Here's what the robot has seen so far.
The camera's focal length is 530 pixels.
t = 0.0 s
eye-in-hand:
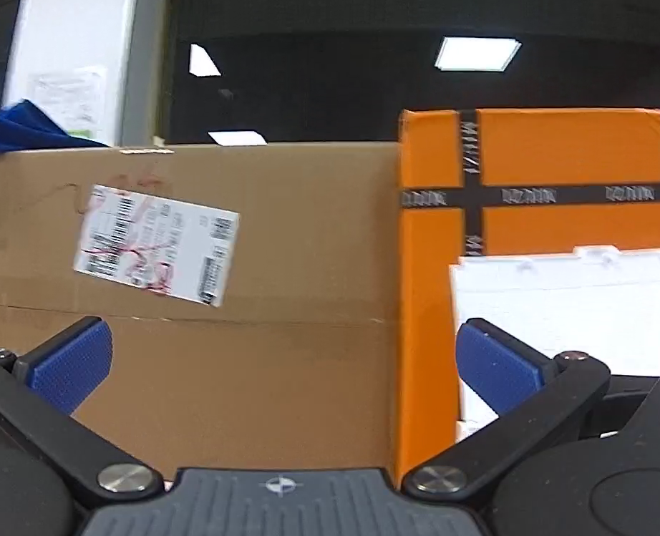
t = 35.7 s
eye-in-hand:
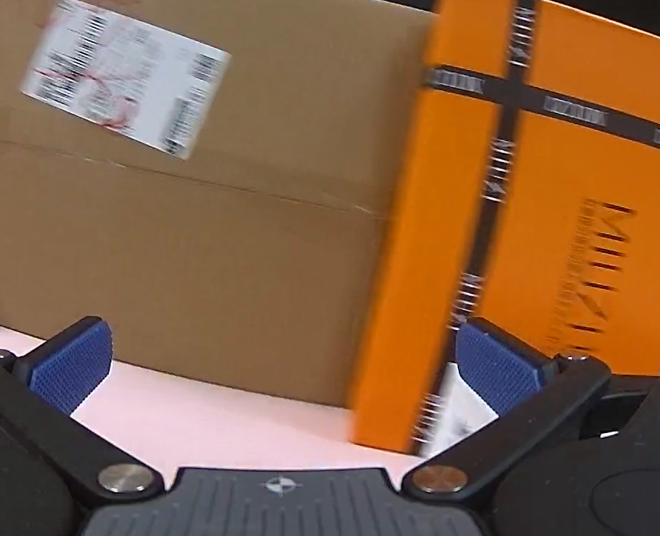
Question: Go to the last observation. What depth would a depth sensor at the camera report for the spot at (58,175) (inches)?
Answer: 13.0 inches

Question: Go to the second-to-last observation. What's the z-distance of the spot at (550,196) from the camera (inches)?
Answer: 13.6 inches

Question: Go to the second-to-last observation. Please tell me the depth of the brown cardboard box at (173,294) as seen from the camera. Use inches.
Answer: 16.3 inches

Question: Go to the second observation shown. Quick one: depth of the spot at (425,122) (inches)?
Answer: 11.4 inches

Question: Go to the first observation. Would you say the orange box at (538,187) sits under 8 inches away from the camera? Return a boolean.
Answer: false

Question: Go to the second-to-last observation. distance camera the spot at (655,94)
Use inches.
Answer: 127.9 inches

